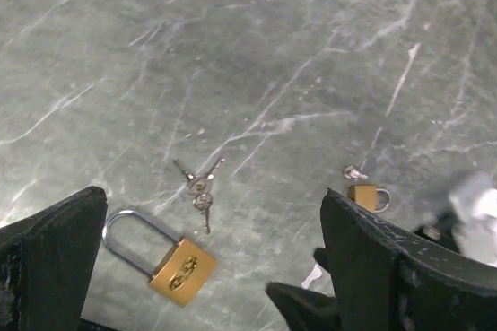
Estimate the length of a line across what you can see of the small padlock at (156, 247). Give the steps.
Physical size ≈ 5.0 cm
Edge pixels: (141, 272), (169, 229)
Size in pixels = √((169 - 141)² + (272 - 229)²) = 51 px
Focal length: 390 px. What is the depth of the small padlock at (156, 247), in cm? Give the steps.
Depth = focal length · physical size / size in pixels = 390 · 5.0 / 51 = 38.2 cm
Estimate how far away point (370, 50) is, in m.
0.45
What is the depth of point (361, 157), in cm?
45.3
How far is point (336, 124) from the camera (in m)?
0.44
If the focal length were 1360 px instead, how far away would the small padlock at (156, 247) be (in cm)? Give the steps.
Depth = focal length · physical size / size in pixels = 1360 · 5.0 / 51 = 133.3 cm
